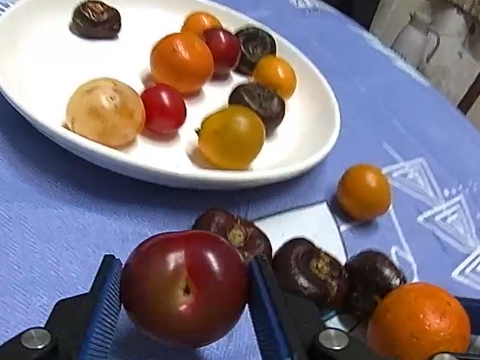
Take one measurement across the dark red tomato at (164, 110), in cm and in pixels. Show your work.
Physical size ~ 3.1 cm
Edges: (161, 83), (167, 135)
Size in pixels = sqrt((167 - 161)**2 + (135 - 83)**2) = 52 px
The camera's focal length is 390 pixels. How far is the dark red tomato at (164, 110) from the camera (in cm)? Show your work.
Distance = focal length * physical size / size in pixels = 390 * 3.1 / 52 = 23.2 cm
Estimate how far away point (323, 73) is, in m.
0.396
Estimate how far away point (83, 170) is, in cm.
20.6
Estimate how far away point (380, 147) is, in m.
0.317
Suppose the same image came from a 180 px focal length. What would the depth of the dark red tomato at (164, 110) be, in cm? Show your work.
Distance = focal length * physical size / size in pixels = 180 * 3.1 / 52 = 10.7 cm
